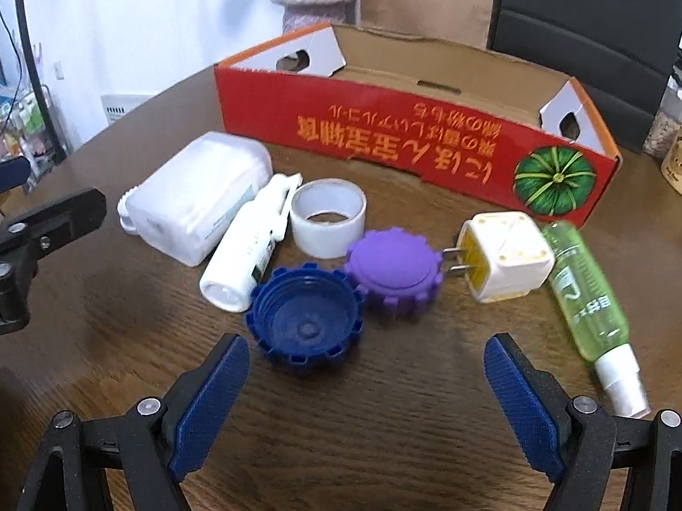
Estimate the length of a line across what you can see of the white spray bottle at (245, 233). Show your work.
True size ≈ 2.7 cm
Edge pixels: (229, 225), (274, 248)
Size in pixels = sqrt((274 - 229)^2 + (248 - 225)^2) = 51 px
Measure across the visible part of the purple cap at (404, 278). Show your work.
True size ≈ 4.9 cm
Edge pixels: (360, 238), (429, 301)
Size in pixels = sqrt((429 - 360)^2 + (301 - 238)^2) = 93 px
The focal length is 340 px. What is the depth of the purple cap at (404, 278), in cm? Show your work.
Distance from the camera = focal length * true size / size in pixels = 340 * 4.9 / 93 = 17.9 cm
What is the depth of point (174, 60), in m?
0.66
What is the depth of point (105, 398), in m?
0.12
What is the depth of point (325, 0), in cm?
38.6
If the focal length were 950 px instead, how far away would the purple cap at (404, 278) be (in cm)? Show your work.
Distance from the camera = focal length * true size / size in pixels = 950 * 4.9 / 93 = 50.1 cm
